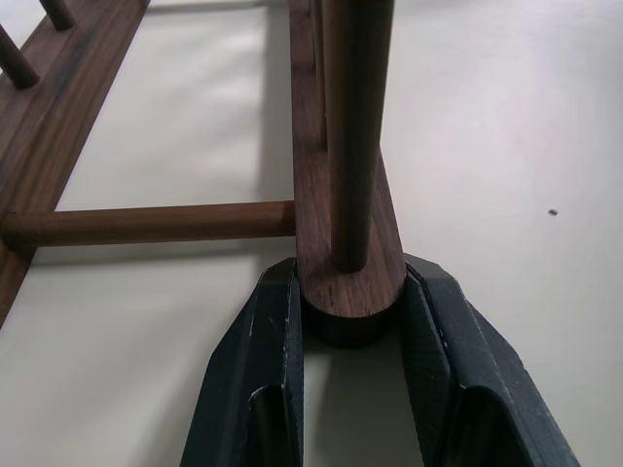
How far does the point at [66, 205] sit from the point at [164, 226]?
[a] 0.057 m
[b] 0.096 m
a
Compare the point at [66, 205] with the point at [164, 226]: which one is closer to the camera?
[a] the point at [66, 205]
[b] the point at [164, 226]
b
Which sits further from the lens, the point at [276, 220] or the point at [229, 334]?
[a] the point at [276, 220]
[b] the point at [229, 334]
a
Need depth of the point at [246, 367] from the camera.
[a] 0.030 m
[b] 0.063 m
b
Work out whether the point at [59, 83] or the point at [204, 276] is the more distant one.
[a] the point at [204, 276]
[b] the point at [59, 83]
b
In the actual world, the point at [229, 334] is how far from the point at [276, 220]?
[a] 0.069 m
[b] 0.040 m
b
